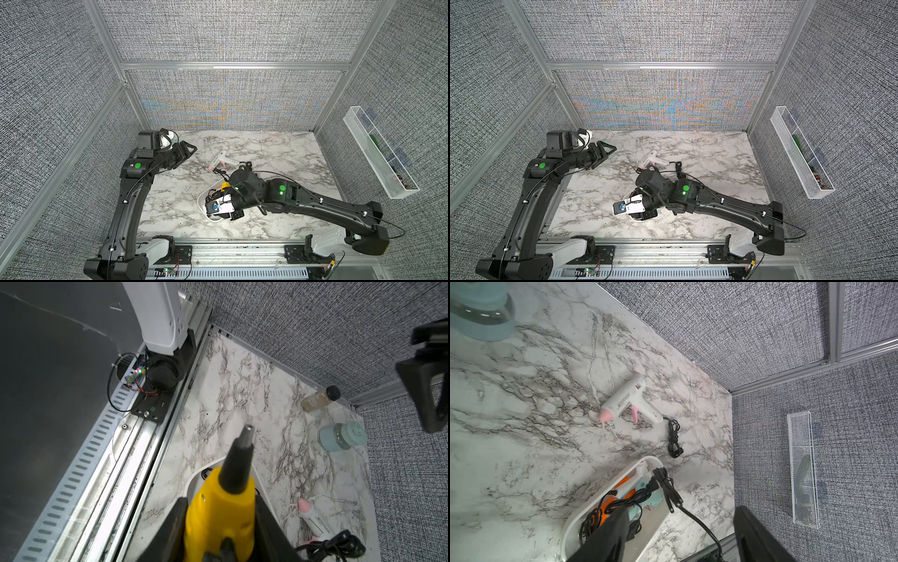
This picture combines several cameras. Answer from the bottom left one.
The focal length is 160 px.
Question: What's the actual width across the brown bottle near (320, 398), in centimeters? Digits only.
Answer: 5.1

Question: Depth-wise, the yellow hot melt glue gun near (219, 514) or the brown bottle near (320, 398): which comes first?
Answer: yellow hot melt glue gun

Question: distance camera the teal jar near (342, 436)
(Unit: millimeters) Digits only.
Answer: 458

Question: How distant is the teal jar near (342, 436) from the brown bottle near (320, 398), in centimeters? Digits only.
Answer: 12.1

